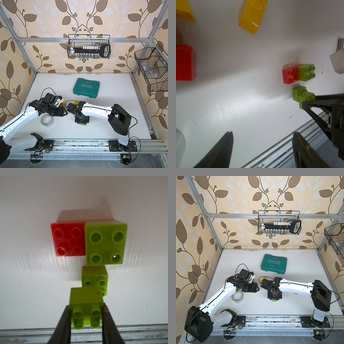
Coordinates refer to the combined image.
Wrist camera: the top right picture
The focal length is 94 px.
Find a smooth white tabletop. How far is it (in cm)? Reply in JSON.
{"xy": [231, 94], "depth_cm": 17.9}
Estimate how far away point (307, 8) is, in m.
0.225
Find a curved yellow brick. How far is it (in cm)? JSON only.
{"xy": [252, 16], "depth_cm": 15.5}
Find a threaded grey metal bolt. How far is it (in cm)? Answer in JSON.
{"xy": [341, 43], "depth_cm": 29.6}
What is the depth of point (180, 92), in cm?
14.4
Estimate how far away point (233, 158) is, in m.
0.206
